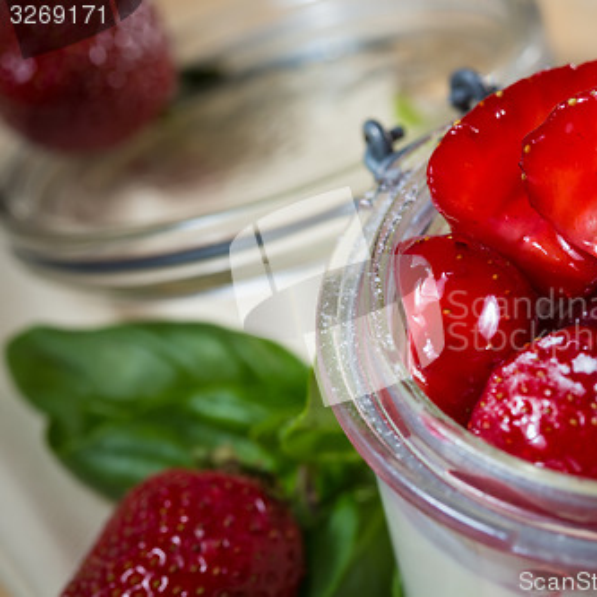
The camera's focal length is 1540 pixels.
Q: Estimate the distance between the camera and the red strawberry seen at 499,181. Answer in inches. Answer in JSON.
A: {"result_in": 8.7}
